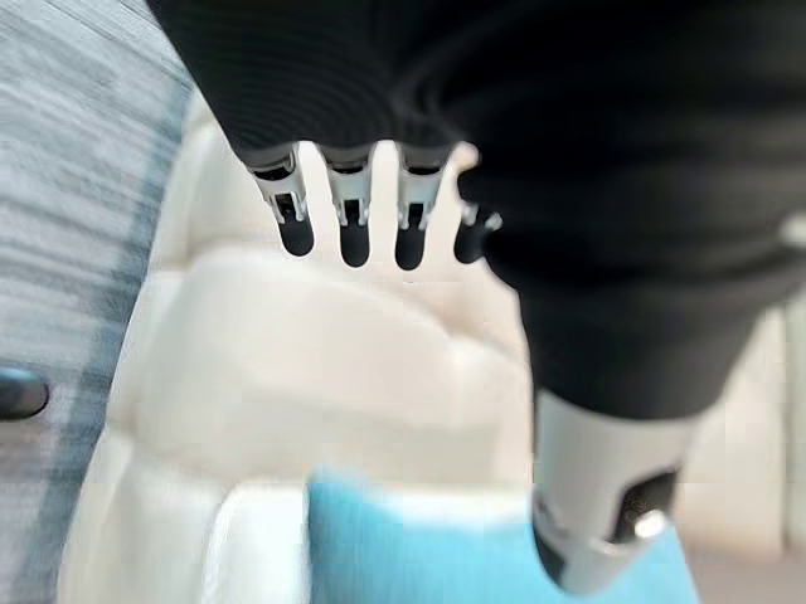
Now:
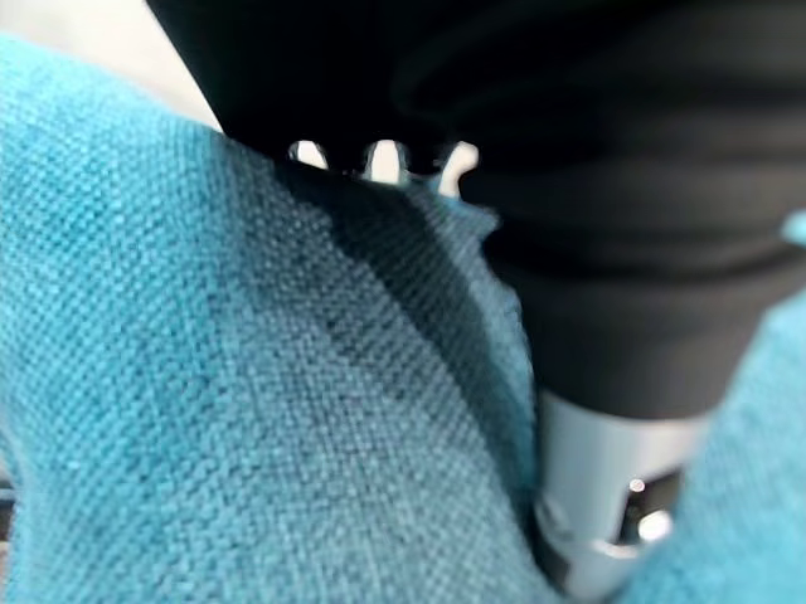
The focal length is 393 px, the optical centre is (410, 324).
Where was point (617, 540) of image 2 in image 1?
on the gripper
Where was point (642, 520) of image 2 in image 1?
on the gripper
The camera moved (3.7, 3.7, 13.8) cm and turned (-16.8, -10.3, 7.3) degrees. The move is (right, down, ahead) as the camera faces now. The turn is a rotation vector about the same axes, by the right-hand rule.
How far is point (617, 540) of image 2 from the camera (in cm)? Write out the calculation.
Match in image 1: it moves with the camera, so can't triangulate
Estimated depth ≈ 7.0 cm
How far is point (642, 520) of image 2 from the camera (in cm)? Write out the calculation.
Match in image 1: it moves with the camera, so can't triangulate
Estimated depth ≈ 6.7 cm
